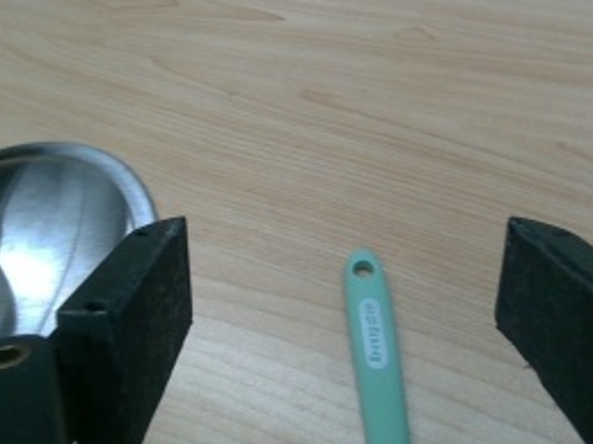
At what distance from the camera does the mint-green handle at pixel column 383, row 374 appear in millimetres? 156
At what distance from the camera does point column 106, row 275 appear in millimetres? 77
At what distance from the camera does point column 571, row 326 appear in millimetres? 79
At what distance from the camera does point column 165, row 344 appear in millimetres? 87
At what distance from the camera does point column 239, row 159 appear in millimetres? 224
At what distance from the camera does point column 266, row 426 appear in millimetres? 159
How far from the camera would you say point column 445, row 179 is in millimetres? 202
